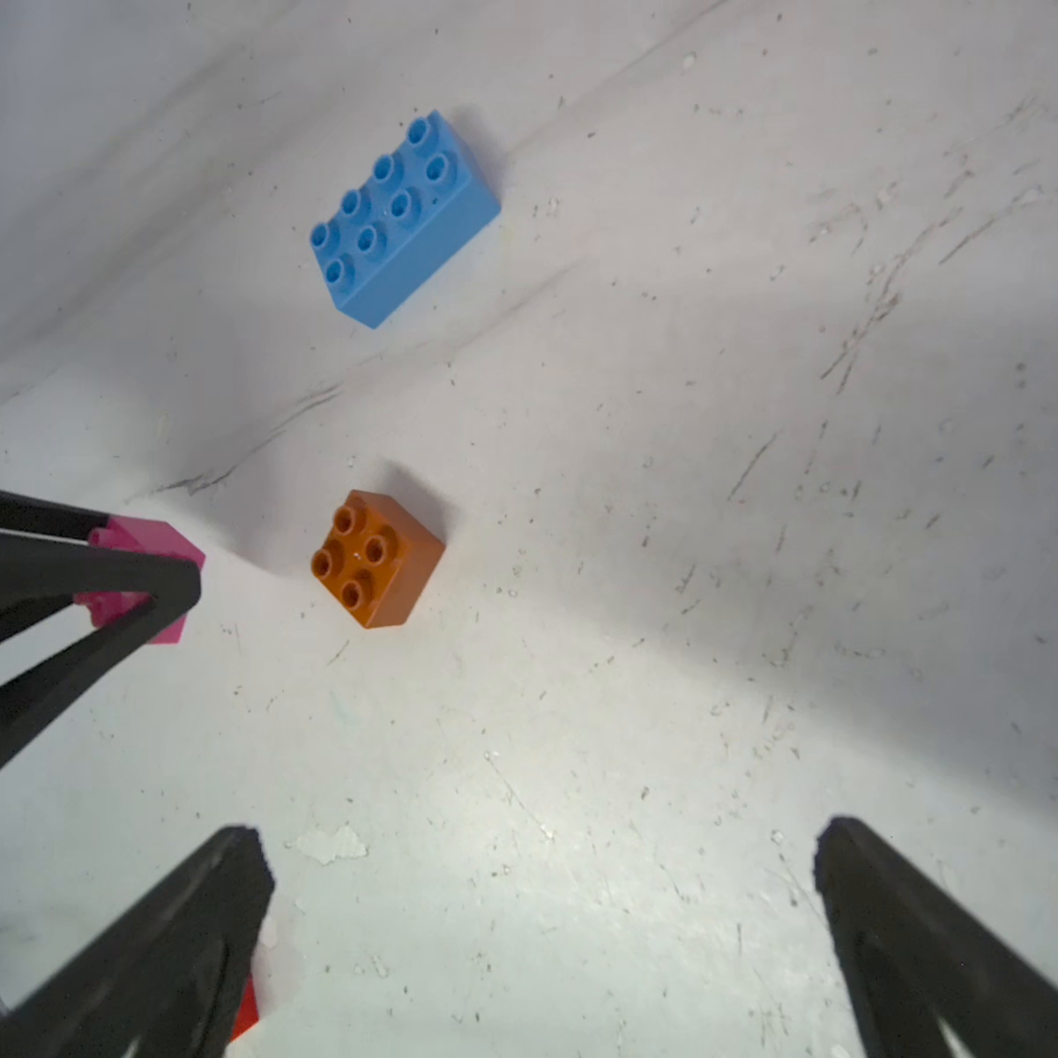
What's the biggest dimension of the blue brick at x=398, y=226? Answer in centimetres. Just the number.
Answer: 7
Now find how far the orange brick at x=376, y=560 is from the blue brick at x=398, y=226. Answer in centimetres. Just the number.
Answer: 10
